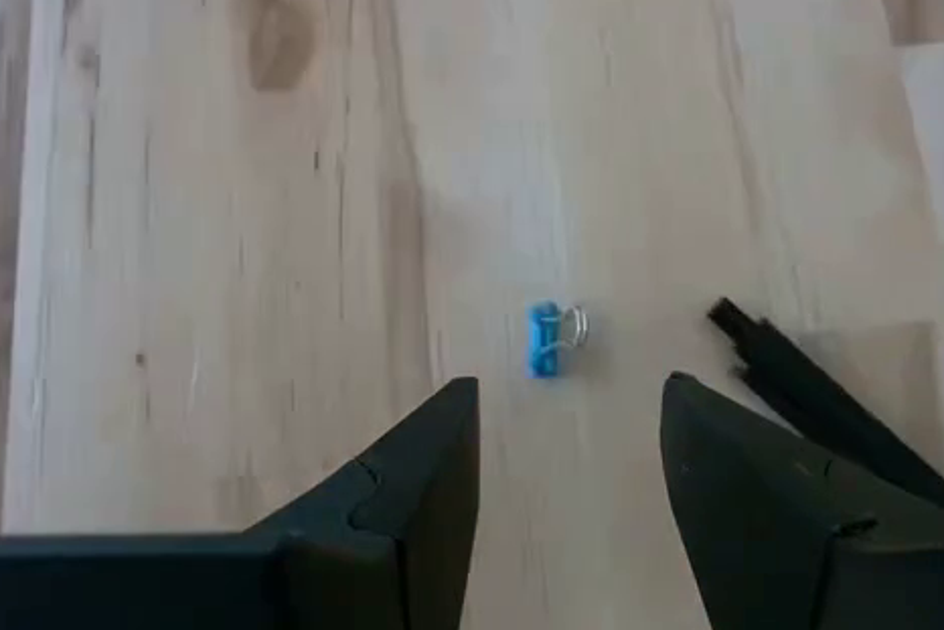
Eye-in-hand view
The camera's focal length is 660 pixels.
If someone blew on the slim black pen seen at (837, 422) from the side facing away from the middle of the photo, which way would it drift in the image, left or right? left
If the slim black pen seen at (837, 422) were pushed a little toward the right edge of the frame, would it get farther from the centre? yes
